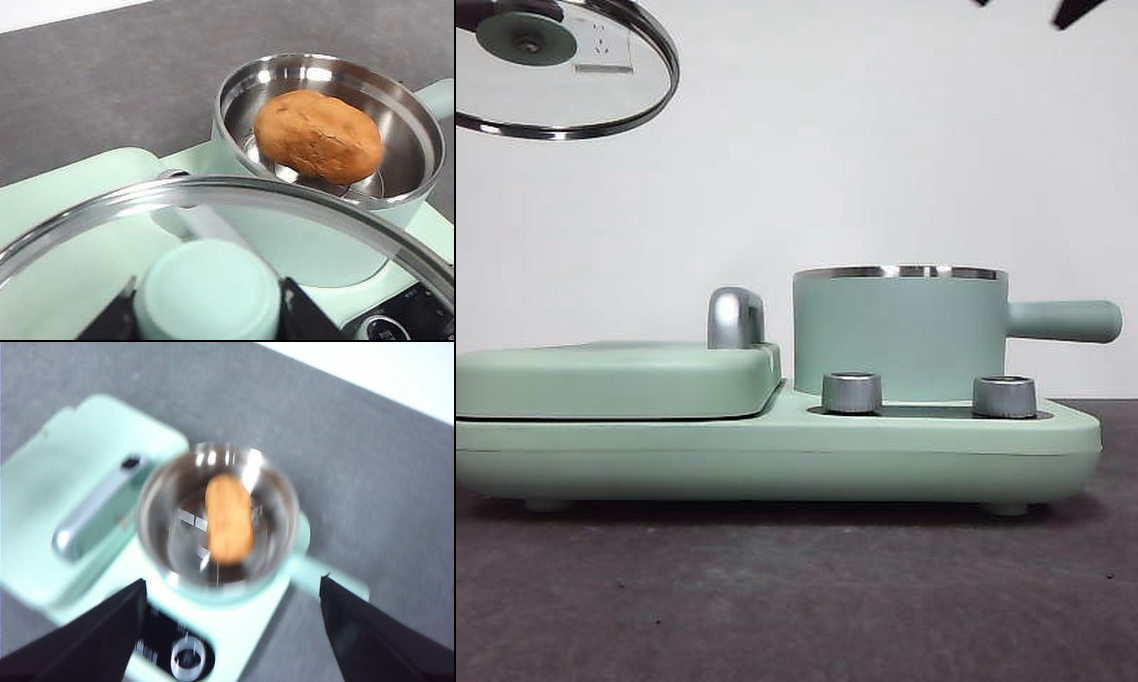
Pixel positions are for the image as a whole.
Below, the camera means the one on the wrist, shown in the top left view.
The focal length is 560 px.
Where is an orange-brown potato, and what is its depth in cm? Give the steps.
Location: (319, 136)
Endpoints: (257, 113), (381, 159)
Size in pixels = sqrt((381 - 257)**2 + (159 - 113)**2) = 132 px
Actual size ~ 9.2 cm
Distance = focal length * actual size / size in pixels = 560 * 9.2 / 132 = 39.0 cm
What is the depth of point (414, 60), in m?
0.724
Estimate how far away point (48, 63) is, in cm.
63.0
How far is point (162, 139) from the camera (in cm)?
56.0
